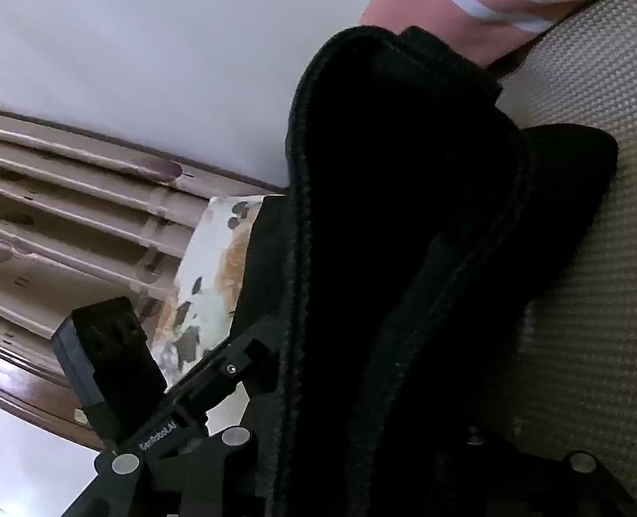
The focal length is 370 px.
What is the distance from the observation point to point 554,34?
0.119 m

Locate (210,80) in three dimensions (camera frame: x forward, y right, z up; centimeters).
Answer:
(63.6, -21.4, 34.1)

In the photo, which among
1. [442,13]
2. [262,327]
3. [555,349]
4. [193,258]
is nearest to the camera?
[555,349]

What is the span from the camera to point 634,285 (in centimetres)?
7.3

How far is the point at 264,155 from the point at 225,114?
0.584 feet

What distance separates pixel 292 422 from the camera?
0.066 meters

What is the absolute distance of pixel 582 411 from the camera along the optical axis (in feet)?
0.259

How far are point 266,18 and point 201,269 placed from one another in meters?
0.517

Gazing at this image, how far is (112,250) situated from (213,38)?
67.9cm

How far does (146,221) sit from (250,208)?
415mm

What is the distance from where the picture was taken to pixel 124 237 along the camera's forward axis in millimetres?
947

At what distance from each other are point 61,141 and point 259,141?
2.179 ft

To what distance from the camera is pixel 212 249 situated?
775 mm

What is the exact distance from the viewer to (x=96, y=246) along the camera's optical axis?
0.932 metres

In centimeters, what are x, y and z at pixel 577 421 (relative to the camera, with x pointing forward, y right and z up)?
(7.9, 7.3, -4.7)

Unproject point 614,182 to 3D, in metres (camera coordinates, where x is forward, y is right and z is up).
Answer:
(0.086, 0.091, 0.024)

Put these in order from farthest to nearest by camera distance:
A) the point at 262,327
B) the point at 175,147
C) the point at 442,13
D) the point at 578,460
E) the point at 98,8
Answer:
the point at 175,147 > the point at 98,8 > the point at 262,327 > the point at 442,13 > the point at 578,460

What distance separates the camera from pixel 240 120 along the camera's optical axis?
764 mm

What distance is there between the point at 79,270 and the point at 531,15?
3.900 ft

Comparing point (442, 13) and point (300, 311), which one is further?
point (442, 13)

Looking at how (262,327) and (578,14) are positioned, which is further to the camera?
(262,327)

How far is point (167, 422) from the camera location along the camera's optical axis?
203 millimetres

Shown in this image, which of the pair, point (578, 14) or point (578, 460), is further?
point (578, 14)
